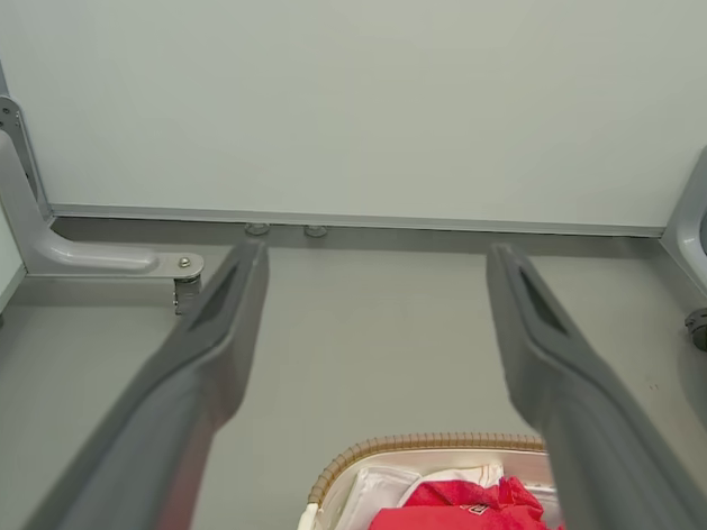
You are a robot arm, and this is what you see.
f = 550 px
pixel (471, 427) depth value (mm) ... 639
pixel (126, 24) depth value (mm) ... 613
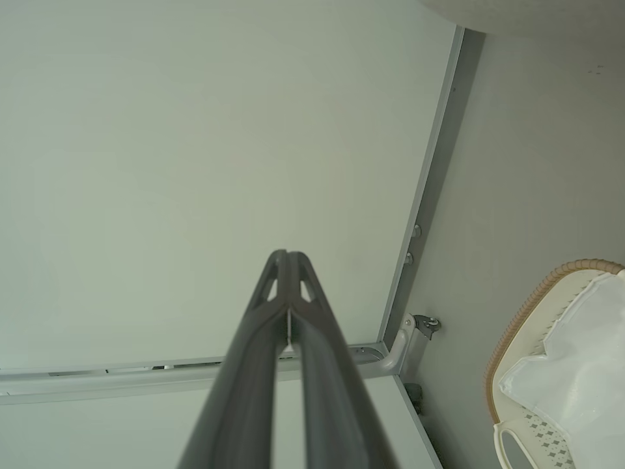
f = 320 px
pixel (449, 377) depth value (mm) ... 814
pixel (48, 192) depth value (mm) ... 607
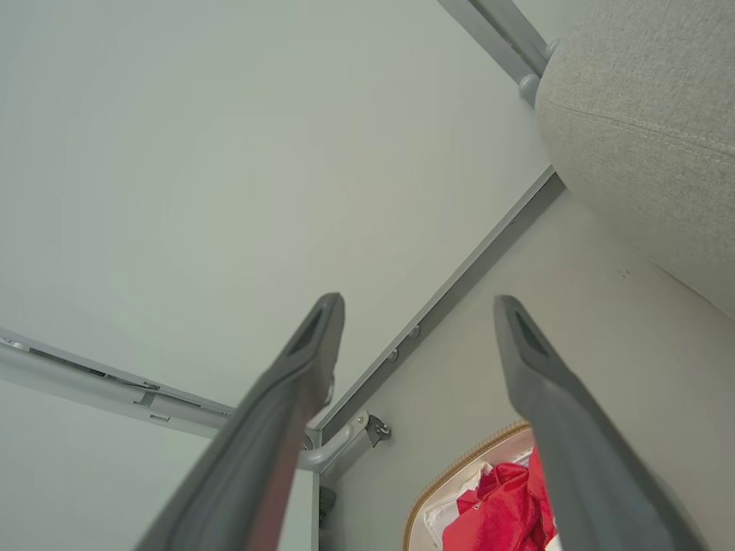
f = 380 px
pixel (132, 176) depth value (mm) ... 662
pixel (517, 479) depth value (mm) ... 424
